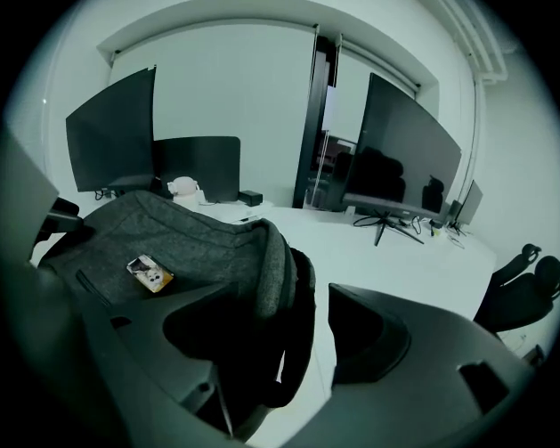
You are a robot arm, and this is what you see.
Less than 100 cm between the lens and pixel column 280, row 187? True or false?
true
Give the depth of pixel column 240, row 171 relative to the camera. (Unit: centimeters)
about 62.3 cm
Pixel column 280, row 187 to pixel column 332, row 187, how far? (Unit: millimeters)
about 285 mm
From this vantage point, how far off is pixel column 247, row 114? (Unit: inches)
about 19.7 in
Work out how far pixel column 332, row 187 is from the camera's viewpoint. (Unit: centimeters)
about 49.3 cm
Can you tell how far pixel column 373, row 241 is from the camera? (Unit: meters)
about 0.392 m
